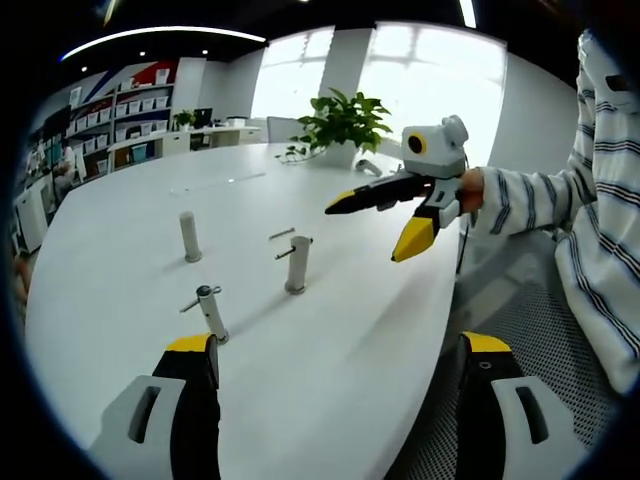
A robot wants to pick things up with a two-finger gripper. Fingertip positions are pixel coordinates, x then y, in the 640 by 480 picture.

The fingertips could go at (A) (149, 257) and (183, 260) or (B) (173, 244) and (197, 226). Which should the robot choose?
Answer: B

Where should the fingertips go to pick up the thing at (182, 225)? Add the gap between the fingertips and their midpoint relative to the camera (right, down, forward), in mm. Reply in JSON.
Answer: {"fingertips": [[175, 239], [204, 232]], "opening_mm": 42, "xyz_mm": [-184, -11, 223]}

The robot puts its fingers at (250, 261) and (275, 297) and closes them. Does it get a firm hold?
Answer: No

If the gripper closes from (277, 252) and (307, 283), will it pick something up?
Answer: Yes

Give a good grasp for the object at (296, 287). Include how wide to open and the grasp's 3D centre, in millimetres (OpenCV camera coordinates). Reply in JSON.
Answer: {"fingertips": [[285, 258], [309, 272]], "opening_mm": 33, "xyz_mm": [-40, 22, 223]}

